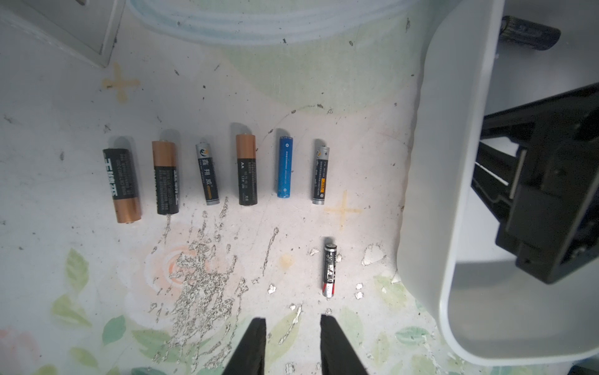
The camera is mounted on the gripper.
Q: lateral offset of the adjacent Duracell at (163, 149) from the end effector's fingertips. In centimetres, please. Reply in plain English.
I'd say 9.0 centimeters left.

How far does the TCP still need to travel forward to reach the level of the adjacent Duracell at (163, 149) in centimetres? Reply in plain English.
8.0 centimeters along the approach axis.

How far does the arm still need to advance before the fingertips are even with the dark blue battery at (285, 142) in centimetres? Reply in plain English.
9.3 centimeters.

distance left right from fingers to the dark blue battery in centimetres? Reply in plain English.
That's 0.6 centimeters left.

